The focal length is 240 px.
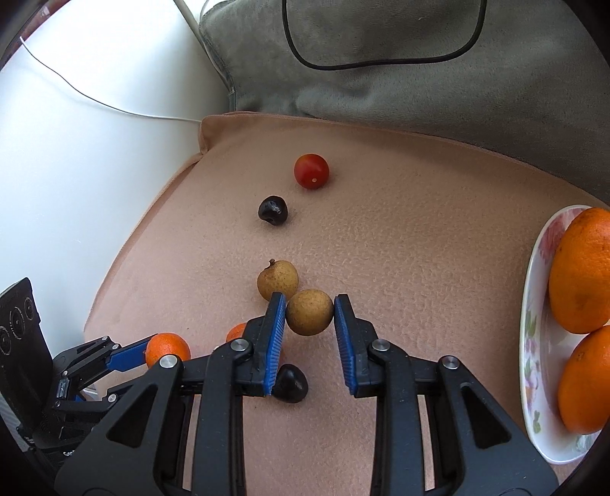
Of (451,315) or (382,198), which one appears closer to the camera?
(451,315)

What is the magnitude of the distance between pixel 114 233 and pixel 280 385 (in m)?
0.31

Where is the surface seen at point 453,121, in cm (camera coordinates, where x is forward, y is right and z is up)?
(14.0, 11.5, 9.3)

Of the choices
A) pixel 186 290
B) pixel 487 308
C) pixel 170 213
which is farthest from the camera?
pixel 170 213

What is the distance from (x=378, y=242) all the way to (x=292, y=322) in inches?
3.26

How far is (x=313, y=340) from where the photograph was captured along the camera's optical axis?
5.54 inches

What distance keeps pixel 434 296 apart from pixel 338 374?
0.07 m

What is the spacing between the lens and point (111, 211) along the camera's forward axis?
0.800ft

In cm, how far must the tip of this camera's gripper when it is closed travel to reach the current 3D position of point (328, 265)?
4.3

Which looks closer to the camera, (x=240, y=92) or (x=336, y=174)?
(x=336, y=174)

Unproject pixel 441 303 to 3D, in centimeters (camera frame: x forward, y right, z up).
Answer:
(12.3, 8.2, -3.8)

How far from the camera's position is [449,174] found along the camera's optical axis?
16.4 centimetres

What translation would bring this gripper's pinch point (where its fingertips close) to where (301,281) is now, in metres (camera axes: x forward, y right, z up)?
(0.037, -0.005, 0.008)

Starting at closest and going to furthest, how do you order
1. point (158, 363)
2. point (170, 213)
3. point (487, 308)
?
point (158, 363)
point (487, 308)
point (170, 213)

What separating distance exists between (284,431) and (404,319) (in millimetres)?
104

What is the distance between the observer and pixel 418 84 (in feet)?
0.45

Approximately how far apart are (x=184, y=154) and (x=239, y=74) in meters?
0.15

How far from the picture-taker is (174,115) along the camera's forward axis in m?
0.27

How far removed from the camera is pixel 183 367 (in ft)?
0.23

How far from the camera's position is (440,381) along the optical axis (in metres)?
0.06

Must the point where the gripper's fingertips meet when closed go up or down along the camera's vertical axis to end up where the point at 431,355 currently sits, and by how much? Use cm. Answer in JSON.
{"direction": "down", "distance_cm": 2.9}

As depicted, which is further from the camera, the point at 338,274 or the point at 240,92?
the point at 240,92

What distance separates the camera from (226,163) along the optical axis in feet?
0.94

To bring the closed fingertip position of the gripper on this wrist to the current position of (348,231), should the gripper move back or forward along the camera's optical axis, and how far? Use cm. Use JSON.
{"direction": "forward", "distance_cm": 4.4}

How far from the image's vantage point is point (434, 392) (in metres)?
0.06

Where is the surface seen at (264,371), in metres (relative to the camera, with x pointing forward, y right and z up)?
(0.070, -0.014, -0.044)

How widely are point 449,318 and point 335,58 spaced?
0.22 metres
